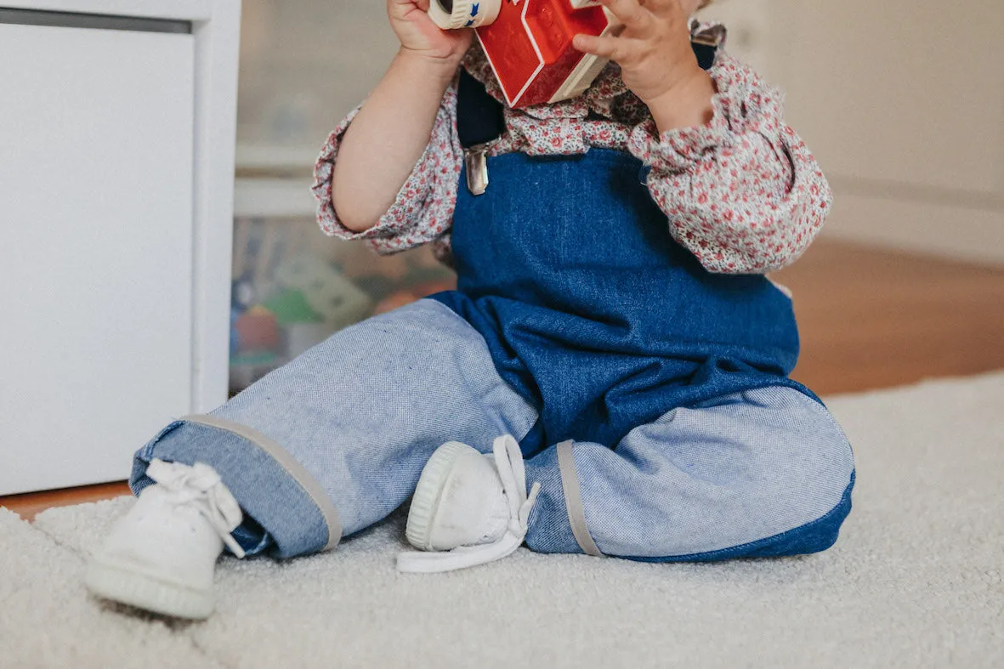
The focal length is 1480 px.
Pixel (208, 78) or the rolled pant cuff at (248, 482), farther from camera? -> Pixel (208, 78)
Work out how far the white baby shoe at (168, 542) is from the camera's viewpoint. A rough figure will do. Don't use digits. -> Ninety-one centimetres
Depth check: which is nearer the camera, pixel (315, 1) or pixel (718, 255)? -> Pixel (718, 255)
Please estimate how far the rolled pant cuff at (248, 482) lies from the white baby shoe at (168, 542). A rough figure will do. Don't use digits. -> Seven centimetres
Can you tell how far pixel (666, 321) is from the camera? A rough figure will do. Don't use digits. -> One hundred eleven centimetres
